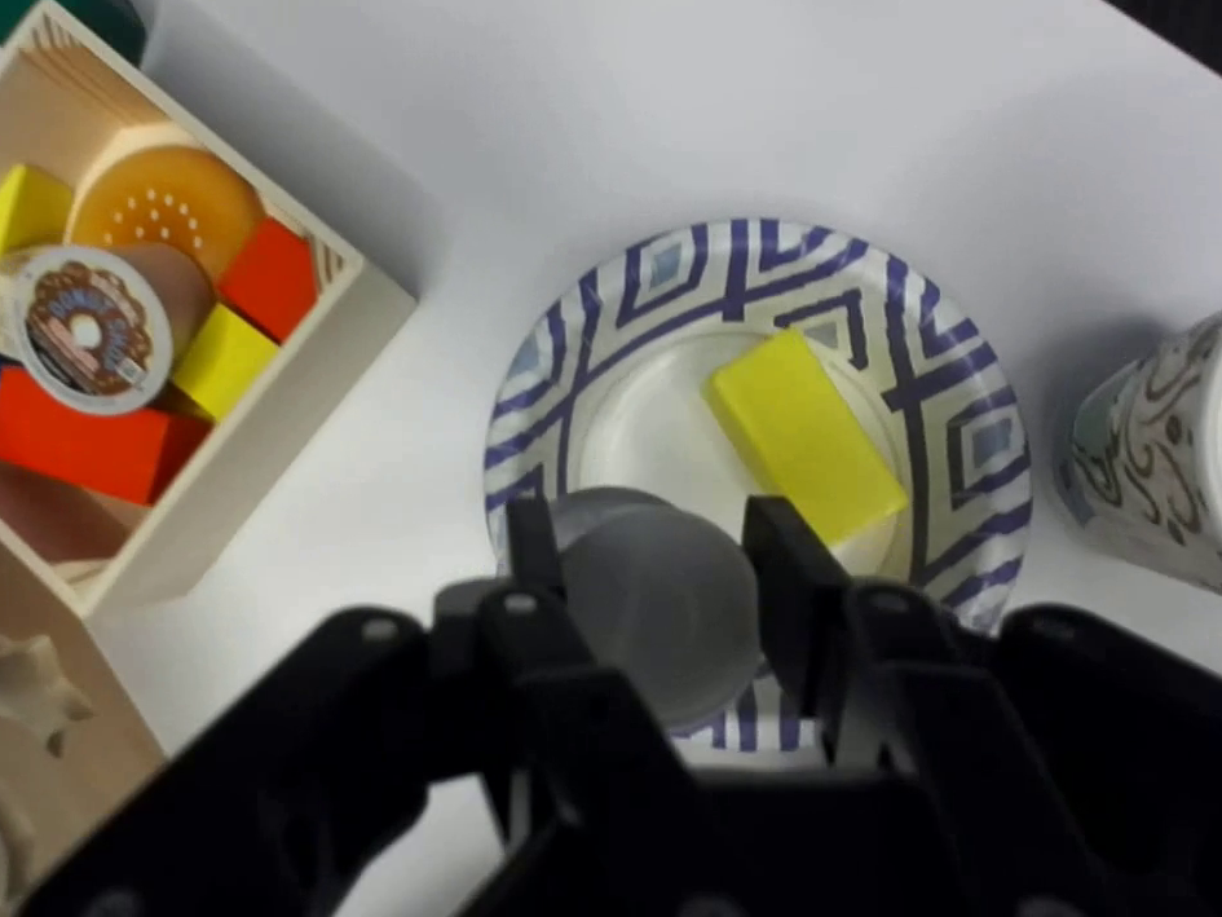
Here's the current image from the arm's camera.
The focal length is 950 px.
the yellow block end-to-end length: 59 mm.
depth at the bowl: 259 mm.
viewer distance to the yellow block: 267 mm.
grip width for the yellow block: 31 mm.
